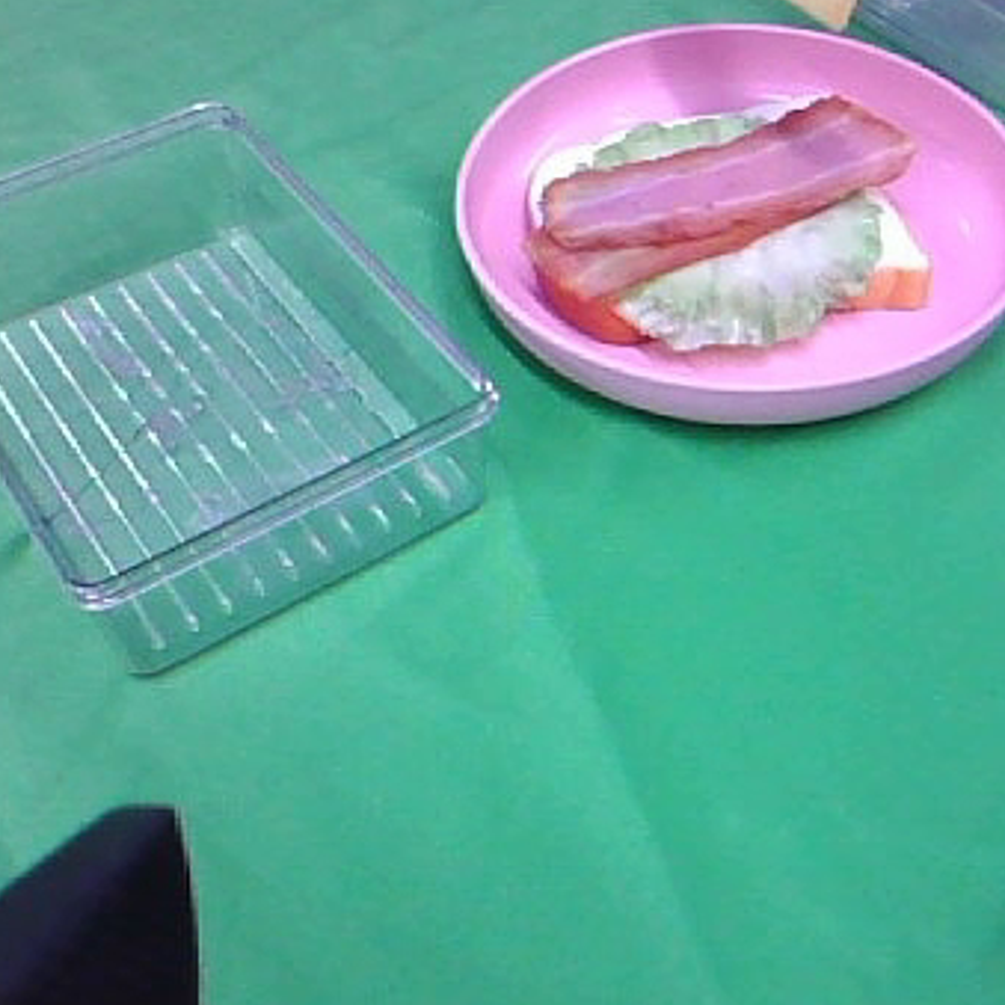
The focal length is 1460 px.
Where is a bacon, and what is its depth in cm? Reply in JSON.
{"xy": [825, 149], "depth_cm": 53.1}
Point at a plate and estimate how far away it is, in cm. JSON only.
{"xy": [964, 194], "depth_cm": 55.2}
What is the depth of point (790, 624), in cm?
44.0
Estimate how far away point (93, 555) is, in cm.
45.7
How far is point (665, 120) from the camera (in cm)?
58.9
